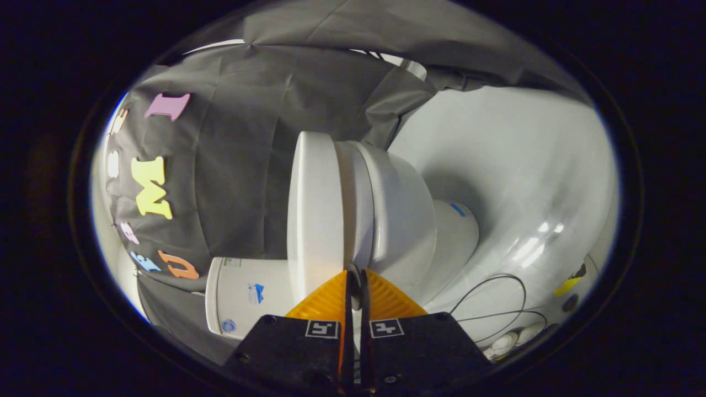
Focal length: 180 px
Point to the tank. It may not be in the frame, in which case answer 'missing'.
<245, 295>
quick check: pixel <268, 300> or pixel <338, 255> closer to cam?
Pixel <338, 255>.
